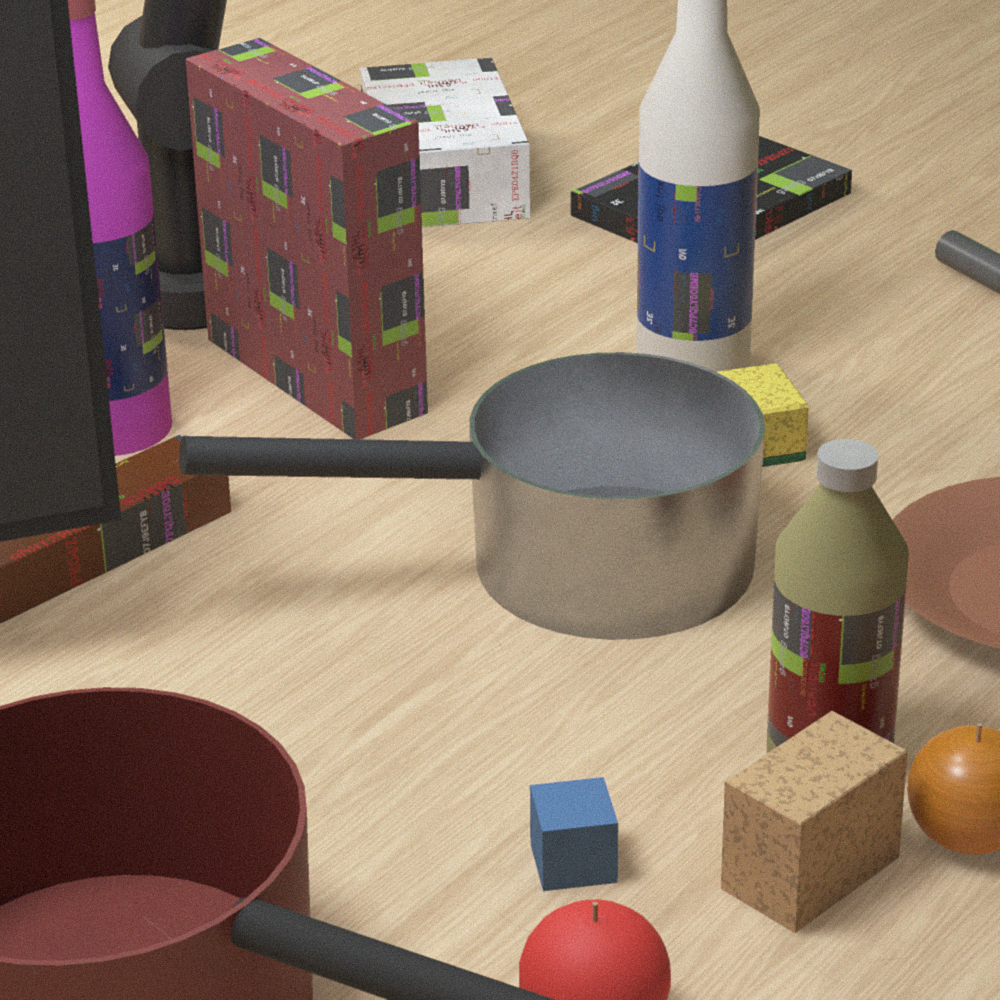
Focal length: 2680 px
### How far does the pot located at 585,450 sit from the bottle located at 838,603? (in feet) A rough figure will do. Answer in JSON.
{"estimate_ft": 1}

### Quick one: depth of the bottle located at 838,603? (in feet) A rough figure will do. Answer in JSON.
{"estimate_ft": 4}

### How far back from the spot at 198,781 is the pot located at 585,450 along the optical axis? (in feet) A rough figure will do. Answer in JSON.
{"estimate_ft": 1}

